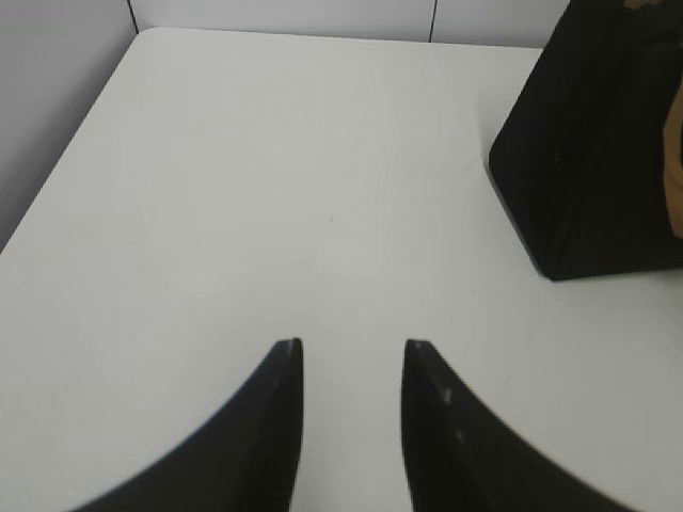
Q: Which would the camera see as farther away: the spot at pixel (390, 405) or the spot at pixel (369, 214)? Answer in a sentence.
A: Between the spot at pixel (369, 214) and the spot at pixel (390, 405), the one that lies farther from the camera is the spot at pixel (369, 214).
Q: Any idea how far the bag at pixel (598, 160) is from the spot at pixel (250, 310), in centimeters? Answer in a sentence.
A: The actual distance between the bag at pixel (598, 160) and the spot at pixel (250, 310) is close to 27.5 cm.
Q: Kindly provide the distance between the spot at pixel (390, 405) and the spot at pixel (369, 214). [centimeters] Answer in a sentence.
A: The distance of the spot at pixel (390, 405) from the spot at pixel (369, 214) is about 17.8 cm.
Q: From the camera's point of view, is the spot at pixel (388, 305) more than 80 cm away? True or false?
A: false
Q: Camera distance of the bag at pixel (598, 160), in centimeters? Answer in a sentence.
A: In camera coordinates, the bag at pixel (598, 160) has a depth of 37.1 cm.
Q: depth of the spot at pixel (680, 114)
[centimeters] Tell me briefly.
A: The depth of the spot at pixel (680, 114) is 33.8 cm.
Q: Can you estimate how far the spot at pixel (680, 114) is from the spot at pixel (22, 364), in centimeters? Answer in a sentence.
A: The actual distance between the spot at pixel (22, 364) and the spot at pixel (680, 114) is close to 46.9 cm.
